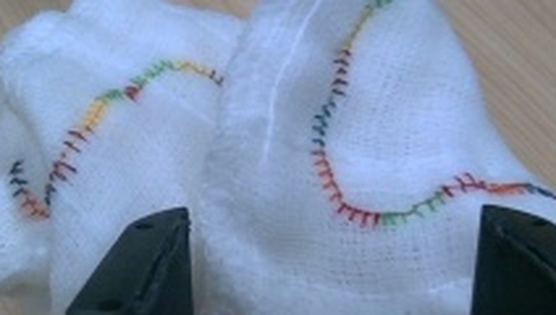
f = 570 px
> Checking: how far is the cloth at pixel (x=281, y=182) from my camera right now?
4.1in.
> Depth-wise, the surface at (x=87, y=85) or the surface at (x=531, y=1): which comes first?
The surface at (x=87, y=85).
> From the camera, how far is the surface at (x=90, y=53)?
5.4in.
> What distance separates the surface at (x=470, y=177) from the camera?
4.7in.
> Tell me which of the surface at (x=174, y=213) and the surface at (x=184, y=132) sits nearer to the lens.
The surface at (x=174, y=213).
